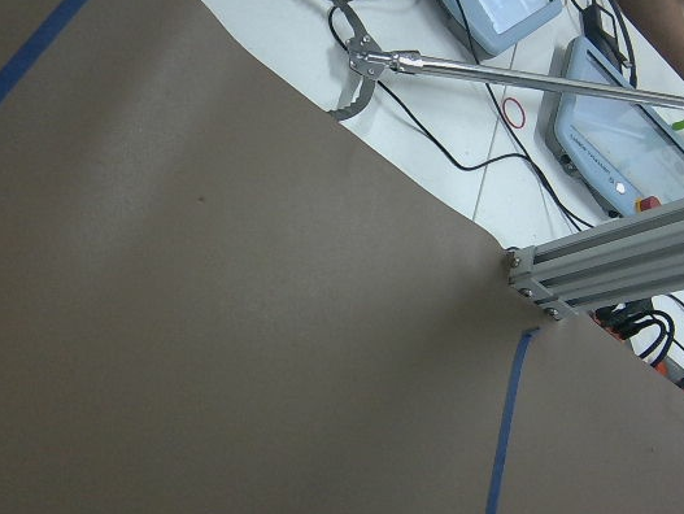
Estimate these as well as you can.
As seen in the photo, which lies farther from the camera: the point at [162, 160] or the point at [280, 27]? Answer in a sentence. The point at [280, 27] lies farther out.
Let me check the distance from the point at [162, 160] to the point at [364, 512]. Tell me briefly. Just about 24.3 cm.
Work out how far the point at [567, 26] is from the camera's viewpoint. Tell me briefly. Depth: 90.0 cm.
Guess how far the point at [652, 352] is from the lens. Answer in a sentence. It's about 64.3 cm away.
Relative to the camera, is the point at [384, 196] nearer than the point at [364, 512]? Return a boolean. false
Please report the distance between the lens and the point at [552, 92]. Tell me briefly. Maybe 82.2 cm.
